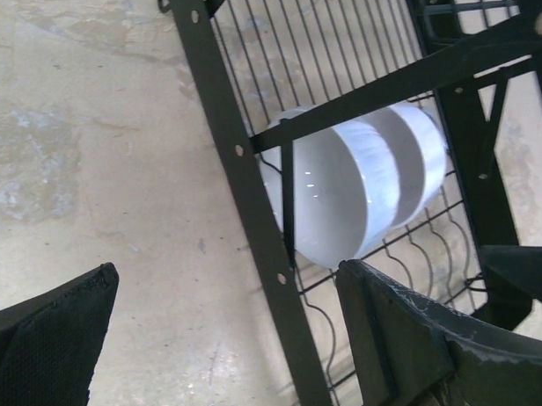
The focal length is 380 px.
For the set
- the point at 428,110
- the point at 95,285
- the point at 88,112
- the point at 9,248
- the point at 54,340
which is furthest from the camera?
the point at 428,110

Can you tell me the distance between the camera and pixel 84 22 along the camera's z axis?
0.268 meters

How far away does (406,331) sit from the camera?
0.321 ft

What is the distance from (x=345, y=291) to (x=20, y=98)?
0.241 metres

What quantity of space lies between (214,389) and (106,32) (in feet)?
0.945

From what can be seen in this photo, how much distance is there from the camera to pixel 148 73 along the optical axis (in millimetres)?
290

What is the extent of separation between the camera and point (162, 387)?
0.276 m

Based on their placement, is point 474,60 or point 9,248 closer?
point 474,60

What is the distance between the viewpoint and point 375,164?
0.750 feet

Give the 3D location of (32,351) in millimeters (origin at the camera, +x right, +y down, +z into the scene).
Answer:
(-57, 36, 87)

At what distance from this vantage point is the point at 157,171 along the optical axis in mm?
288

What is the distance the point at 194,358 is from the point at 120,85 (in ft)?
0.712

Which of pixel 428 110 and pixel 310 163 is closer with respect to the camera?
pixel 310 163

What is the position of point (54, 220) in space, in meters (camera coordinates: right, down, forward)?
(-0.147, 0.012, 0.248)

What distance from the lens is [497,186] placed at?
16.15 inches

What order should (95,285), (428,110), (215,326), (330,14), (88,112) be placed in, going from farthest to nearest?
(428,110)
(330,14)
(215,326)
(88,112)
(95,285)

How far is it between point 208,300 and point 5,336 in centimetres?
22.8

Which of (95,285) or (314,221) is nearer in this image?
(95,285)

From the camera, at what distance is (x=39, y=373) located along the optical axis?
0.295 feet

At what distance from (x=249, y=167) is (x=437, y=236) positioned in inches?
11.35

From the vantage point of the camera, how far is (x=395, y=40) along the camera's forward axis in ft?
1.444

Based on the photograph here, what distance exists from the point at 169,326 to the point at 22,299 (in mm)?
101

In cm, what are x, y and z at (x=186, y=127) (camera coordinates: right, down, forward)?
(-6.8, -6.1, 30.2)
